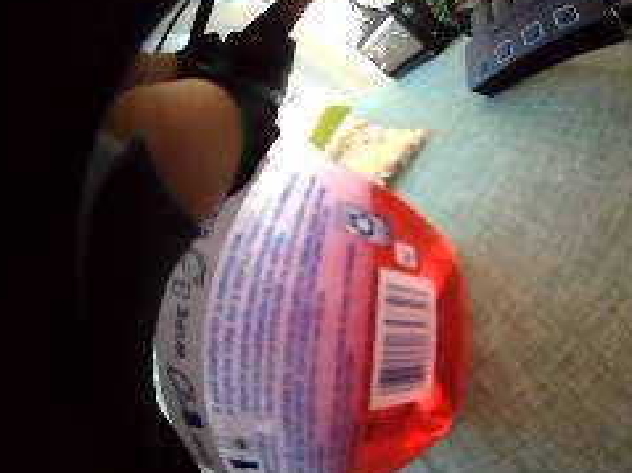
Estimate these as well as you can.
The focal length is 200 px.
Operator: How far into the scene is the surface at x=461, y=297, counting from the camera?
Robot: Around 5.3 cm.
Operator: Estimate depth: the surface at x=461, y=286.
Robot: Depth: 5.4 cm.
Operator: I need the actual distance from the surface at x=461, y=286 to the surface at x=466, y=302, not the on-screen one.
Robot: 0.6 cm or so.
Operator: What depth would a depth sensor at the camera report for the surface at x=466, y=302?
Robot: Maybe 5.1 cm.
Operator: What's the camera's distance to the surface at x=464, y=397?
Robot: Maybe 3.8 cm.
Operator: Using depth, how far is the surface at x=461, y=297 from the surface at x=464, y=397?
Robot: I get 3.5 cm.
